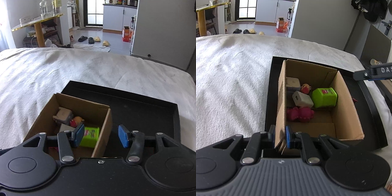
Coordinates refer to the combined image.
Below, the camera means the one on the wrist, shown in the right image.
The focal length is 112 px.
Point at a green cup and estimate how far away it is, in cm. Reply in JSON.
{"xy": [324, 97], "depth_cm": 25.8}
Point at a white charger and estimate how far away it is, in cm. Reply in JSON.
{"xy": [302, 99], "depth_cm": 25.9}
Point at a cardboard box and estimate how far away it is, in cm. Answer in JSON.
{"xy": [349, 105], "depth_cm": 21.7}
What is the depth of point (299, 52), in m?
0.540
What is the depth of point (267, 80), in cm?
35.1
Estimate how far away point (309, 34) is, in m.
1.418
